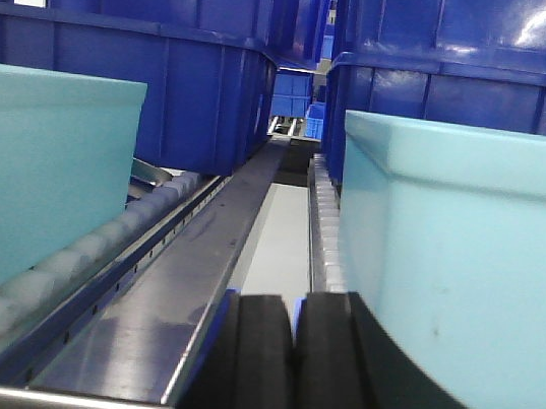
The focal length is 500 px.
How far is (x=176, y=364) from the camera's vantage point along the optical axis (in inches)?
8.64

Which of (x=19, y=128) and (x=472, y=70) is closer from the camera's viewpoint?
(x=19, y=128)

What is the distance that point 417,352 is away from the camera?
0.663 ft

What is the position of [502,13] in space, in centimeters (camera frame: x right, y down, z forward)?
(25.6, -21.3, 55.1)

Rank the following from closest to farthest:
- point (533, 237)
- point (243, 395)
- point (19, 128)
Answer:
point (243, 395)
point (533, 237)
point (19, 128)

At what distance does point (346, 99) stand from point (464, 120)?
139 mm

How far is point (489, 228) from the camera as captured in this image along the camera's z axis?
162 mm

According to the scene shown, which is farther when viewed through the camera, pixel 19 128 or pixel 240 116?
pixel 240 116

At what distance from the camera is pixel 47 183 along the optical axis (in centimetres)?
30.7

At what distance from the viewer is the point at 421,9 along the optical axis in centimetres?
56.1

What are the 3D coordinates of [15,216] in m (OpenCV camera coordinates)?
(-0.141, 0.007, 0.283)

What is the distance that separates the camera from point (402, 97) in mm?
578

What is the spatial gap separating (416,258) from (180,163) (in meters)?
0.468

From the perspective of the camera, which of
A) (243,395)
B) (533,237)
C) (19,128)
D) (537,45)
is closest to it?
(243,395)

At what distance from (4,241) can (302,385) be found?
24.8cm

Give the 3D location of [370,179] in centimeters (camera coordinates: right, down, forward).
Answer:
(5.5, -1.4, 27.9)

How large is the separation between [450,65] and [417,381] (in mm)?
543

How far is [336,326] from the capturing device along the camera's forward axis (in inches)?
3.79

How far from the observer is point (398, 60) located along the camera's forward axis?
1.856 feet

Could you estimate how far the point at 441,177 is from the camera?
16.1 cm

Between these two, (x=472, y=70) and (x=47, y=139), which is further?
(x=472, y=70)

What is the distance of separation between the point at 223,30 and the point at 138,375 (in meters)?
0.511

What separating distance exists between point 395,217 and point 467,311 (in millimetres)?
43
